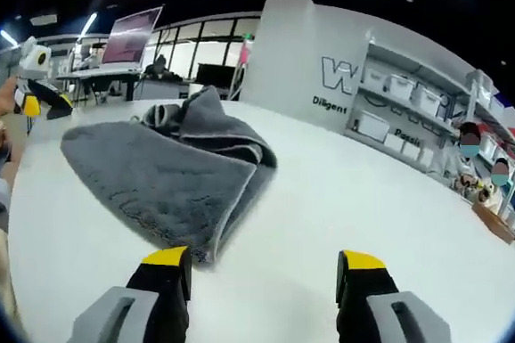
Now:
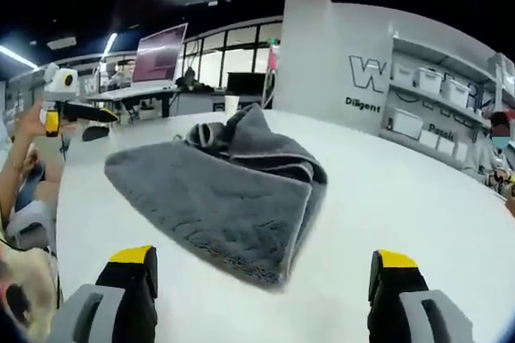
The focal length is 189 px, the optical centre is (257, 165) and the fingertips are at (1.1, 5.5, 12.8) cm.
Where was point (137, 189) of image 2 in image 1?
[86, 163]
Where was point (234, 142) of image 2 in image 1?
[185, 122]
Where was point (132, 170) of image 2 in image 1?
[85, 145]
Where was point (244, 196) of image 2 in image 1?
[185, 172]
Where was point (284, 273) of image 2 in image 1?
[212, 252]
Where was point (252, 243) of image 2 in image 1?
[184, 217]
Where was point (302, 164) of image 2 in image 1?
[250, 146]
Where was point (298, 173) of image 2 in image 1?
[246, 154]
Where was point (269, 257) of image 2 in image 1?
[199, 233]
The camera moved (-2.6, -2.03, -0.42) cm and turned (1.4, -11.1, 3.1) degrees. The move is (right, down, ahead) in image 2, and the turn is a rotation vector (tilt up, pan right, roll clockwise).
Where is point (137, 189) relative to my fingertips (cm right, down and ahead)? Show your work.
Match in image 1: (86, 163)
Lens distortion: too large to triangulate
Estimated depth ≈ 21.9 cm
Right of the camera ≈ -16.3 cm
Down from the camera ≈ 3.4 cm
From the fingertips = (right, down, depth) - fingertips = (-16.3, 3.4, 21.9) - (1.1, 5.5, 12.8) = (-17.4, -2.1, 9.1) cm
Between the fingers? no
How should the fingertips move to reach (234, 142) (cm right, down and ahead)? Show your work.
Match in image 1: (185, 122)
Lens distortion: too large to triangulate
Estimated depth ≈ 31.5 cm
Right of the camera = (x - centre x) × depth / focal length = (234 - 257) × 31.5 / 189 = -3.8 cm
Down from the camera = (y - centre y) × depth / focal length = (142 - 165) × 31.5 / 189 = -3.8 cm
From the fingertips = (right, down, depth) - fingertips = (-3.8, -3.8, 31.5) - (1.1, 5.5, 12.8) = (-4.9, -9.3, 18.7) cm
Between the fingers? no
